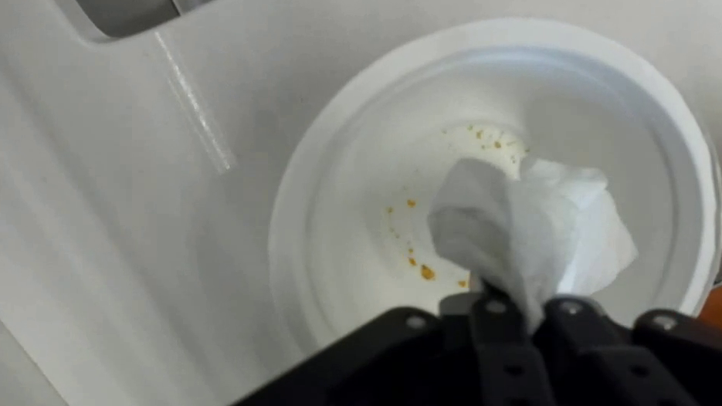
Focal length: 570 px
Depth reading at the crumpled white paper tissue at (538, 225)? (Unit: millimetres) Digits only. 138
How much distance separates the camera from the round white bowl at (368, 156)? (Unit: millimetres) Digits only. 236
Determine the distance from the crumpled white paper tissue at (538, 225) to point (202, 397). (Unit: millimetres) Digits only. 199
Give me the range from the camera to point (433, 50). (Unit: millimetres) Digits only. 205
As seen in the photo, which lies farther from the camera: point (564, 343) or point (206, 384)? point (206, 384)
